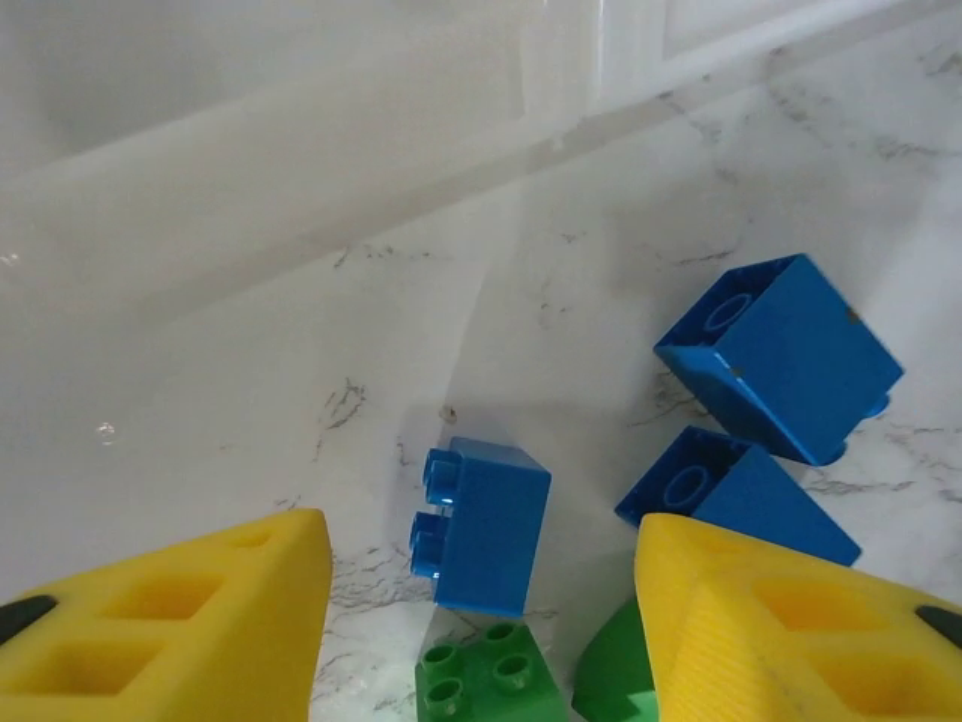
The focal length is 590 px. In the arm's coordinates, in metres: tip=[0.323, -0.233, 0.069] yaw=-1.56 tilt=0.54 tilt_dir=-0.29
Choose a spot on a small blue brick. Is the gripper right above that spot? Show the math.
Small blue brick: at (481, 519)
Going straight down, the gripper lands at: (462, 501)
Offset right in the image ≈ 0.004 m
Offset up in the image ≈ -0.004 m
Image right, in the arm's axes = (cos(yaw), sin(yaw)) = (cos(-1.56), sin(-1.56)) = (0.011, -1.000)
Image up, in the arm's axes = (-sin(yaw), cos(yaw)) = (1.000, 0.011)
Move = offset right × image right + offset up × image up = 0.004 × (0.011, -1.000) + (-0.004) × (1.000, 0.011) = (-0.004, -0.004) m
Goal = tip + move = (0.323, -0.233) + (-0.004, -0.004) = (0.319, -0.237) m
Length of the move = √((-0.004)² + (-0.004)²) = 0.006 m
Lined up (within 0.02 m)? 0.006 < 0.02, so yes
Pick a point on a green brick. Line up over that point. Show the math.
Green brick: at (481, 685)
Going straight down, the gripper lands at: (462, 501)
Offset right in the image ≈ 0.007 m
Offset up in the image ≈ -0.045 m
Image right, in the arm's axes = (cos(yaw), sin(yaw)) = (cos(-1.56), sin(-1.56)) = (0.011, -1.000)
Image up, in the arm's axes = (-sin(yaw), cos(yaw)) = (1.000, 0.011)
Move = offset right × image right + offset up × image up = 0.007 × (0.011, -1.000) + (-0.045) × (1.000, 0.011) = (-0.045, -0.007) m
Goal = tip + move = (0.323, -0.233) + (-0.045, -0.007) = (0.278, -0.240) m
Length of the move = √((-0.045)² + (-0.007)²) = 0.046 m
Lined up to begin with (within 0.02 m)? 0.046 ≥ 0.02, so no
